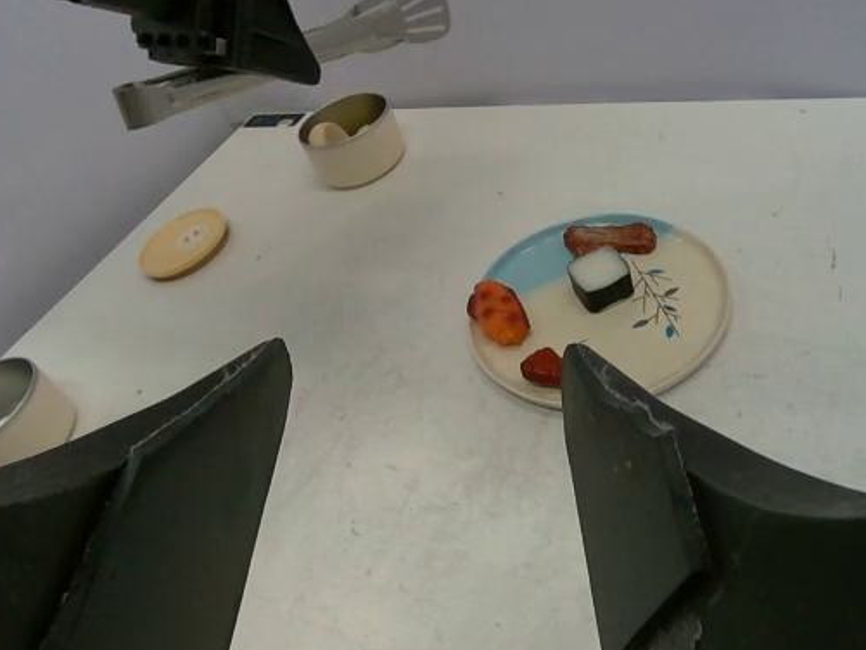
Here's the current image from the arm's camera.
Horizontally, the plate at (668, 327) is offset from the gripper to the right.
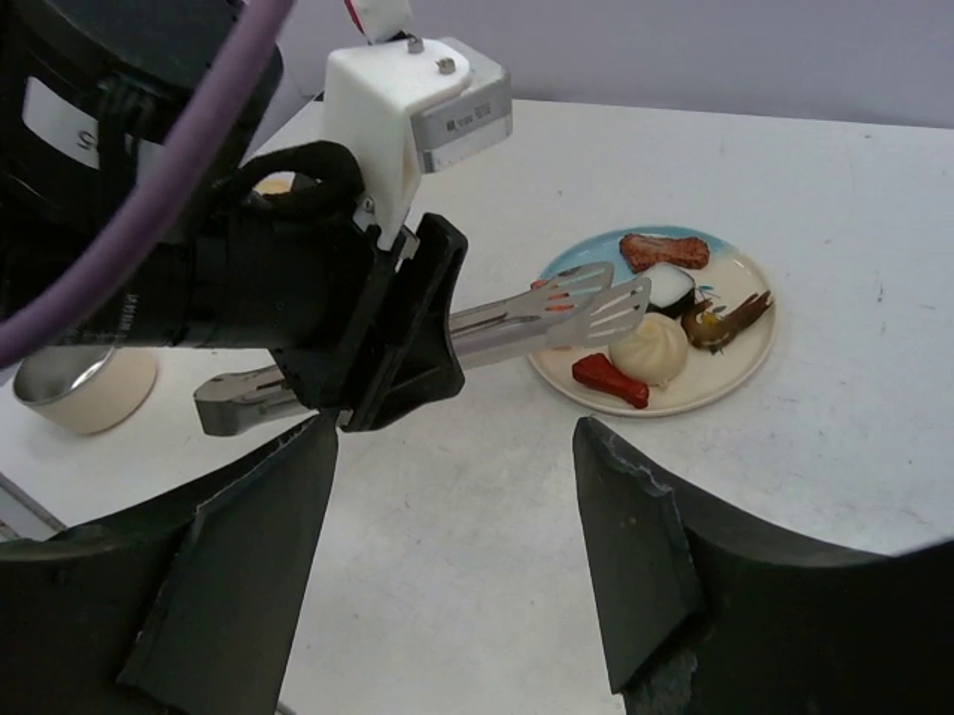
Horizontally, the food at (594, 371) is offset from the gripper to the right.
